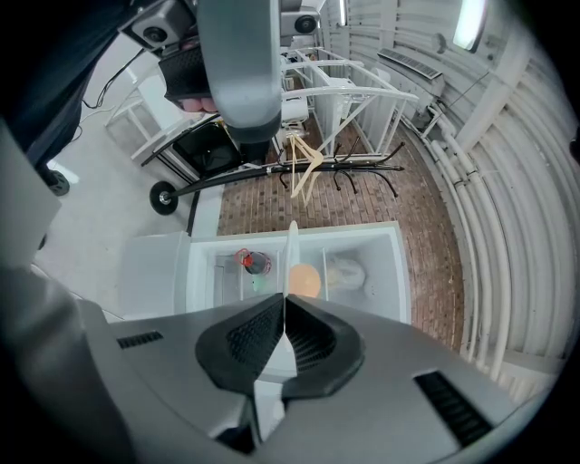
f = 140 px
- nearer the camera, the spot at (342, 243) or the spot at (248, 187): spot at (342, 243)
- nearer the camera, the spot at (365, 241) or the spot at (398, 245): spot at (398, 245)
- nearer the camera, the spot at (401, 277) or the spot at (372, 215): spot at (401, 277)
